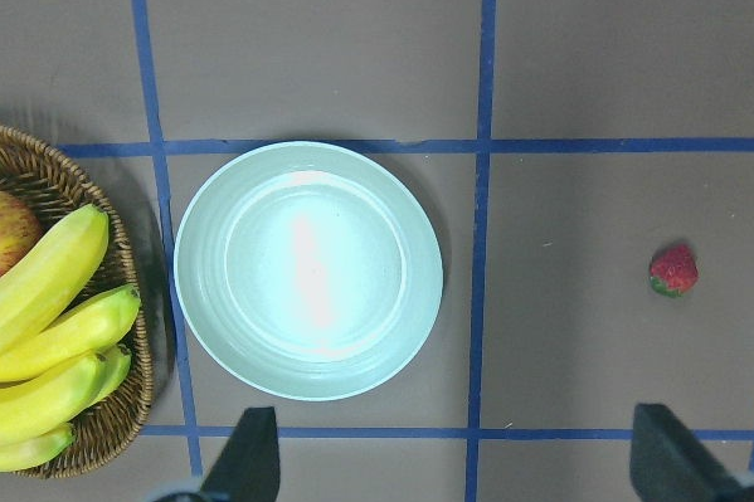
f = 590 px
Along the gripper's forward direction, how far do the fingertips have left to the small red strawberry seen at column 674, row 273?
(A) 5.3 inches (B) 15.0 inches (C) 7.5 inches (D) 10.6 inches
D
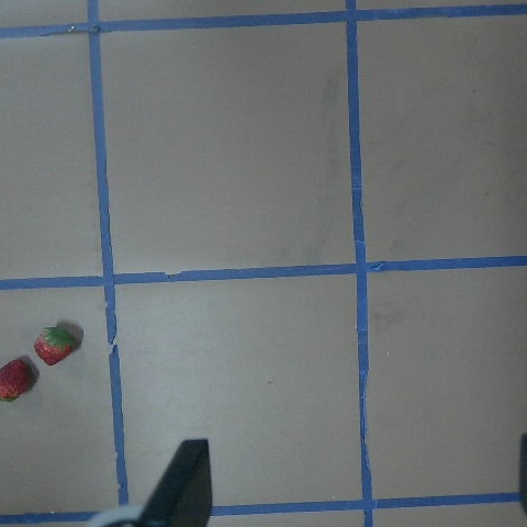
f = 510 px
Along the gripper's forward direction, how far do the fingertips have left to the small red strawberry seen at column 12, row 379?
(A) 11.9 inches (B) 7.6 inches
A
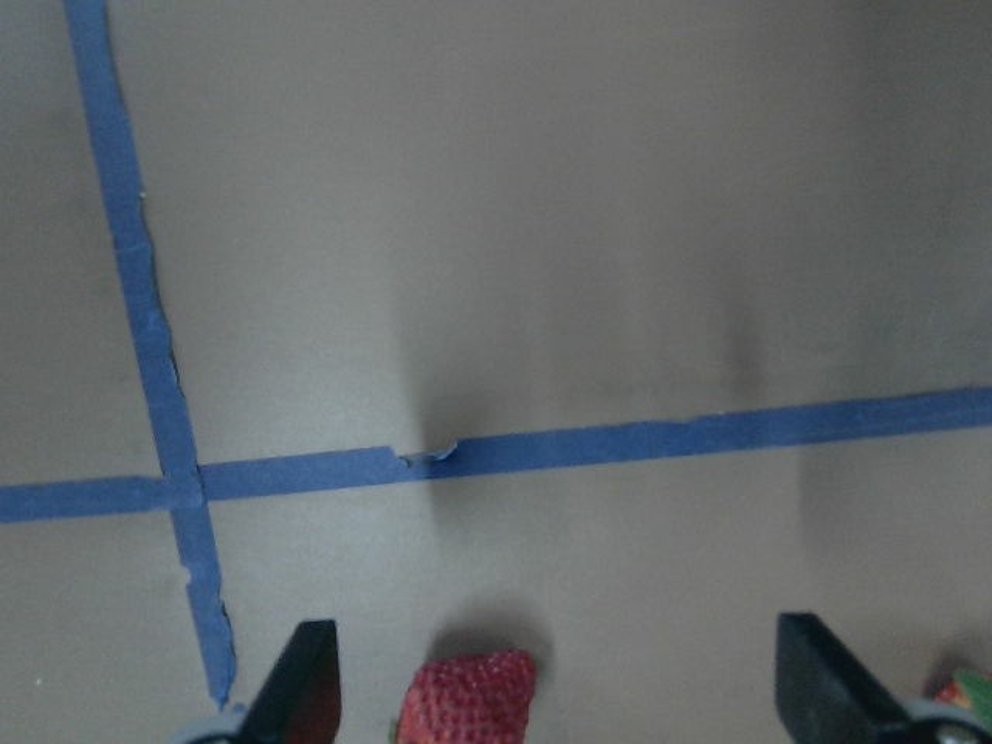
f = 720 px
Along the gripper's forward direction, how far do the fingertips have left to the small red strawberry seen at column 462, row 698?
0.3 inches
